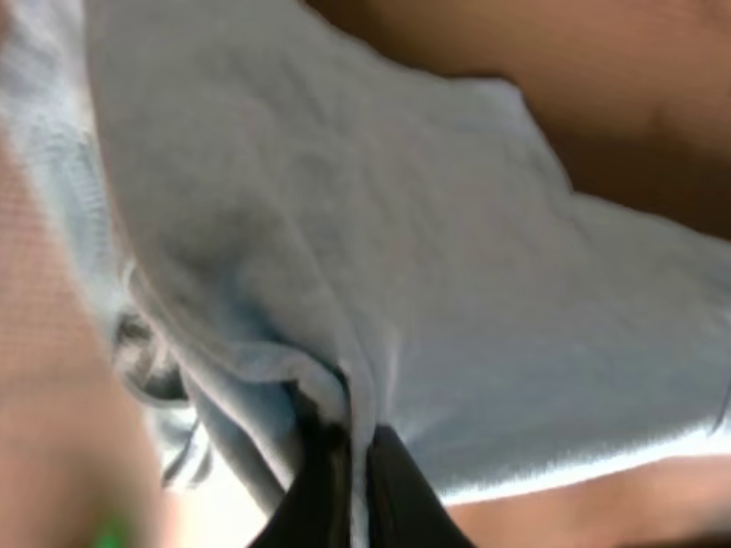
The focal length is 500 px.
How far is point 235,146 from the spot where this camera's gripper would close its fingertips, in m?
0.110

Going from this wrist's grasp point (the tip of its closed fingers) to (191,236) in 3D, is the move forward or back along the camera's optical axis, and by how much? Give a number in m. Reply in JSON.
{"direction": "forward", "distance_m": 0.073}

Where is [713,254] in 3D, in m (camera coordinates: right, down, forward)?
(0.177, -0.010, 0.252)

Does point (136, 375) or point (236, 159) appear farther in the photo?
point (136, 375)

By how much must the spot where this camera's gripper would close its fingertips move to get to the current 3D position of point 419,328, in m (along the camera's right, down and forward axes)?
(0.025, -0.010, 0.119)

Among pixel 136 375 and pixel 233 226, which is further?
pixel 136 375

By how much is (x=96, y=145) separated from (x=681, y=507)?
1.633 feet

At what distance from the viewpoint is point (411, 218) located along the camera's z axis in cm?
19.5

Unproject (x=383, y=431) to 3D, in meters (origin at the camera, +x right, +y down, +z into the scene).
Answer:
(0.003, 0.028, 0.087)

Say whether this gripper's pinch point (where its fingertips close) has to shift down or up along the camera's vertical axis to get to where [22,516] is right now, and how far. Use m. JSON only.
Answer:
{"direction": "down", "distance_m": 0.086}

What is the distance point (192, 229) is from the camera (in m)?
0.168

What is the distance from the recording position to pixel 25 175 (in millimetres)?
160

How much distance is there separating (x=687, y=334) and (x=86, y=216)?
28.7 cm

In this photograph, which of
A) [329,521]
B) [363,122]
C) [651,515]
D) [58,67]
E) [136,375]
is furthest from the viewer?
[651,515]

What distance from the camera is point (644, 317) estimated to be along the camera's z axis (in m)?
0.250

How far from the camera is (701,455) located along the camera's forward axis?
37.8cm

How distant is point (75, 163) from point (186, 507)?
194mm

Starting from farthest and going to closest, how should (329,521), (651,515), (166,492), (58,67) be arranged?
(651,515)
(166,492)
(58,67)
(329,521)

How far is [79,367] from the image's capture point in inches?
7.99

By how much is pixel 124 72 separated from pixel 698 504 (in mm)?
520

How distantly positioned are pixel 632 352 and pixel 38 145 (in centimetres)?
27.3

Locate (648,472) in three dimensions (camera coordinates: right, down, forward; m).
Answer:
(0.211, 0.149, 0.369)

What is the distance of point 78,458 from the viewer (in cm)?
22.8

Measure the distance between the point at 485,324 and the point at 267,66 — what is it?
0.460 ft

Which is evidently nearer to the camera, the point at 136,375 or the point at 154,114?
the point at 154,114

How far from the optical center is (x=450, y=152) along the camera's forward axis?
7.43 inches

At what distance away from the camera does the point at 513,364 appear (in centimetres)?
23.5
